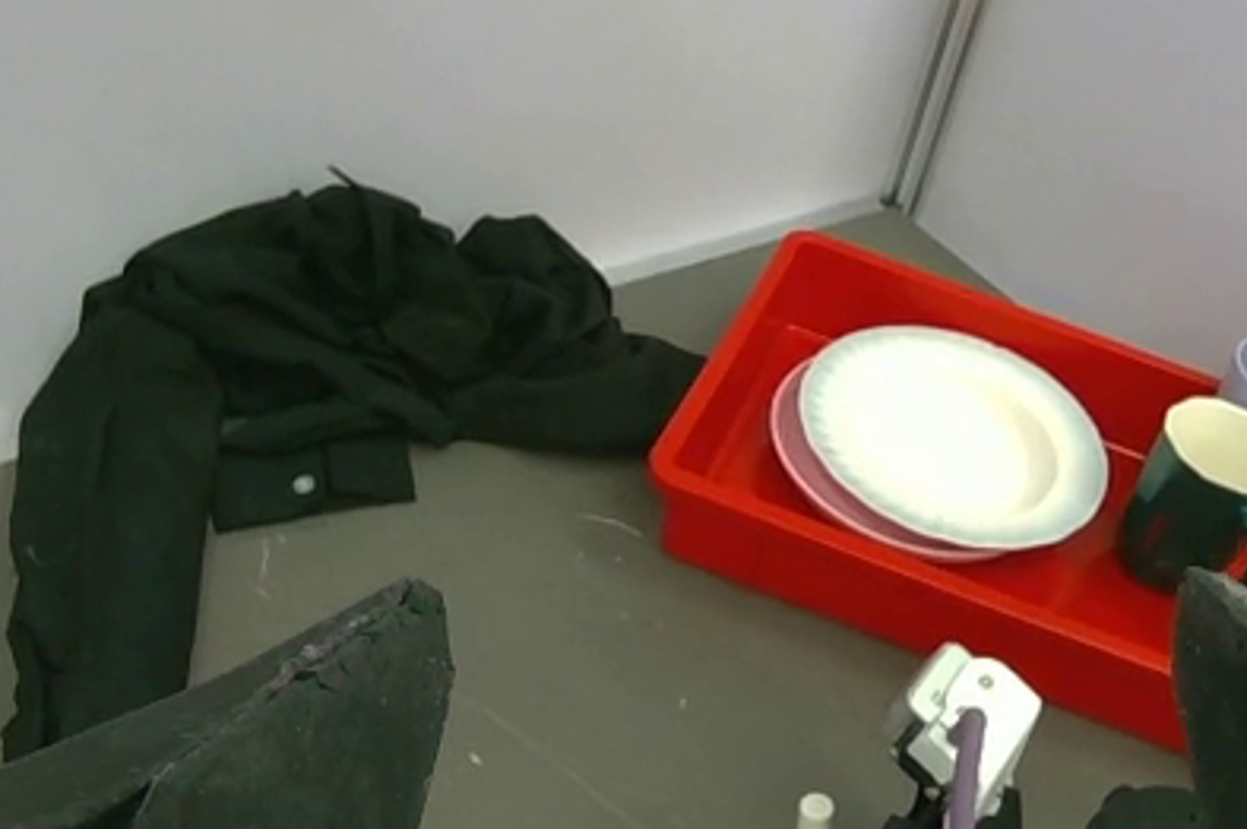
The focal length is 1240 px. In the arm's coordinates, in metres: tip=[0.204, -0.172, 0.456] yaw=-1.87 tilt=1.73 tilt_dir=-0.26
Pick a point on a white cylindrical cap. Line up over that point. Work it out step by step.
White cylindrical cap: pixel (814, 814)
Where the gripper would land: below the picture
Error right in the picture ≈ 0.077 m
Error up in the picture ≈ 0.207 m
Picture right, in the arm's axes = (cos(yaw), sin(yaw)) = (cos(-1.87), sin(-1.87)) = (-0.295, -0.956)
Picture up, in the arm's axes = (-sin(yaw), cos(yaw)) = (0.956, -0.295)
Move = error right × picture right + error up × picture up = 0.077 × (-0.295, -0.956) + 0.207 × (0.956, -0.295) = (0.175, -0.135) m
Target = tip + move = (0.204, -0.172) + (0.175, -0.135) = (0.379, -0.307) m
Distance to move = √(0.175² + (-0.135)²) = 0.221 m
Lined up before the move (within 0.02 m)? 0.221 ≥ 0.02, so no
